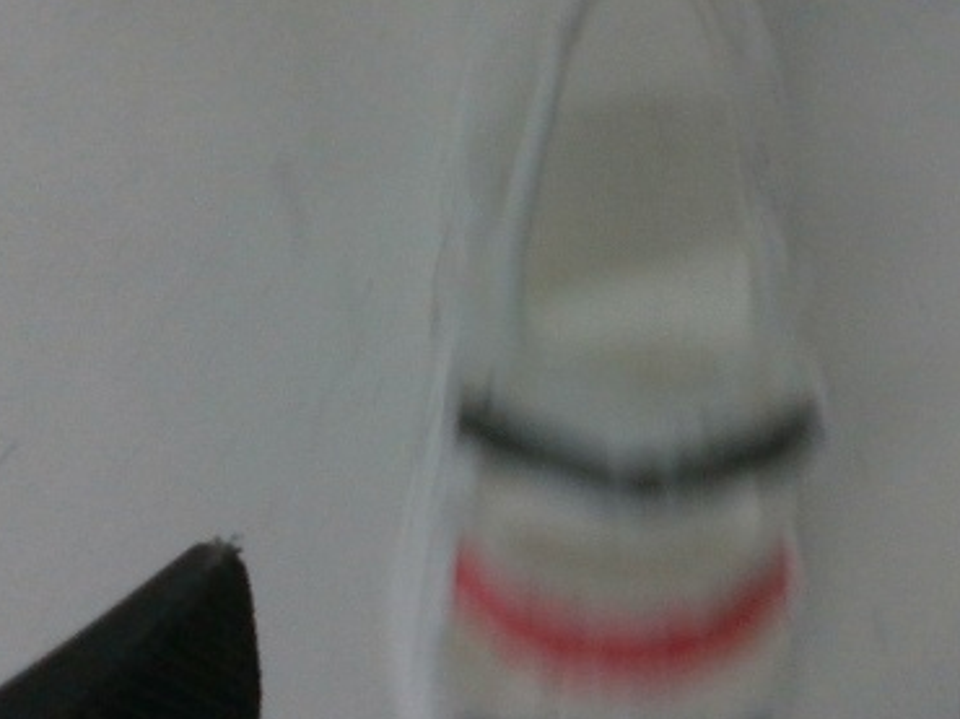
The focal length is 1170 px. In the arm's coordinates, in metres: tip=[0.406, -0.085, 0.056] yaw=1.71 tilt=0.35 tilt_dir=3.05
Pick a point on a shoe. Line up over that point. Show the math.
Shoe: pixel (621, 460)
Spot straight below the gripper: (568, 575)
Gap right in the image ~ 0.008 m
Gap up in the image ~ 0.014 m
Image right, in the arm's axes = (cos(yaw), sin(yaw)) = (cos(1.71), sin(1.71)) = (-0.139, 0.990)
Image up, in the arm's axes = (-sin(yaw), cos(yaw)) = (-0.990, -0.139)
Move = gap right * image right + gap up * image up = 0.008 * (-0.139, 0.990) + 0.014 * (-0.990, -0.139) = (-0.015, 0.006) m
New position = tip + move = (0.406, -0.085) + (-0.015, 0.006) = (0.391, -0.079) m
Distance to move = sqrt((-0.015)**2 + 0.006**2) = 0.016 m
Lined up before moving (within 0.02 m)? 0.016 < 0.02, so yes
